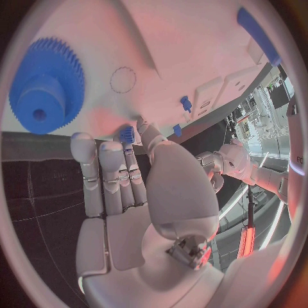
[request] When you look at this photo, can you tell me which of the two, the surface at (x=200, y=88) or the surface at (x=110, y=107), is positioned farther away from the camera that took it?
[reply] surface at (x=200, y=88)
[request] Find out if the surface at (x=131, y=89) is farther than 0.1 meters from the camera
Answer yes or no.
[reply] no
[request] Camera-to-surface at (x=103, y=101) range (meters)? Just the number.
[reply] 0.076
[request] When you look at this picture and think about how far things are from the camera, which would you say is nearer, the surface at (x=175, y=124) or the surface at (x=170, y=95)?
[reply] surface at (x=170, y=95)
